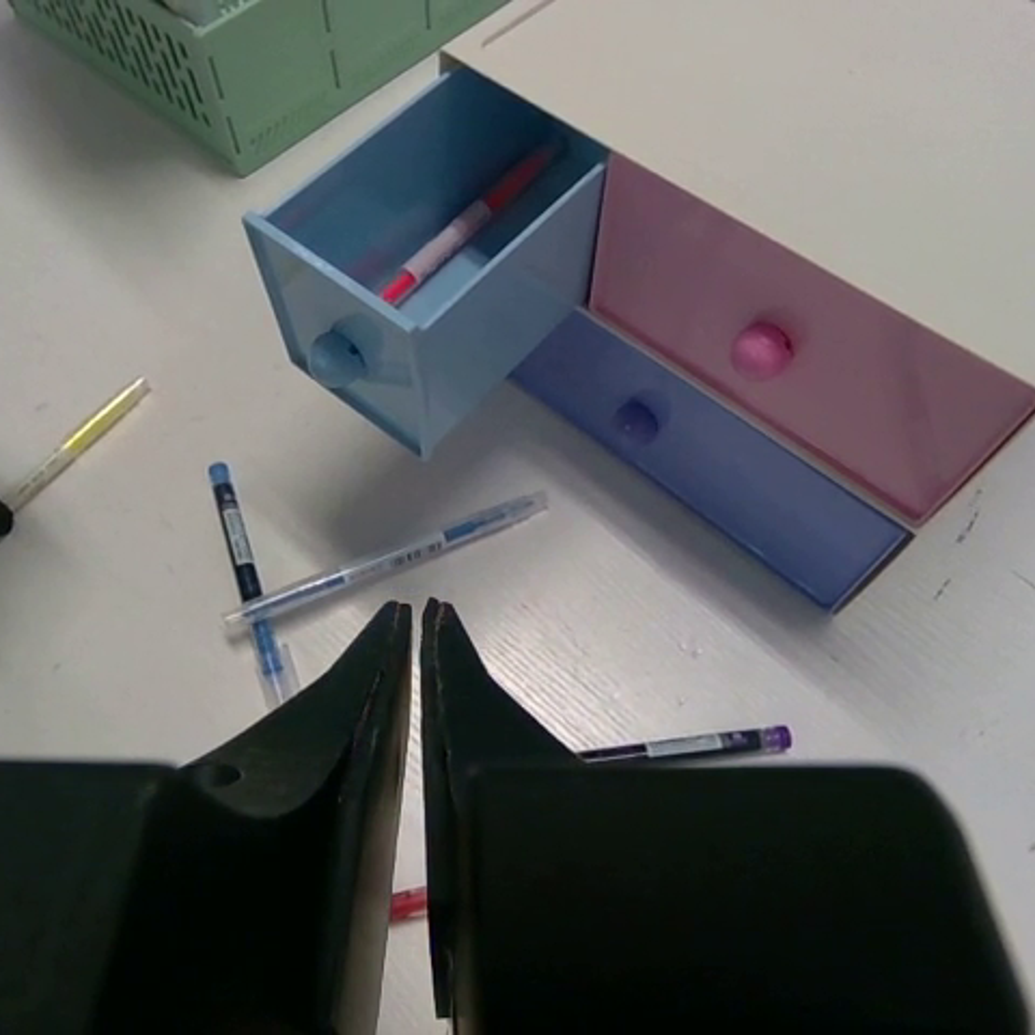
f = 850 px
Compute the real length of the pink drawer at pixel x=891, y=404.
Approx. 14.9 centimetres
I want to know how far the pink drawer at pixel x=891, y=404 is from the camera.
Approx. 26.6 centimetres
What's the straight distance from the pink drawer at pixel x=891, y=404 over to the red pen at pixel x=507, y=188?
Approx. 18.2 centimetres
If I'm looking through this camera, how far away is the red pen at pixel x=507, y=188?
Approx. 35.8 centimetres
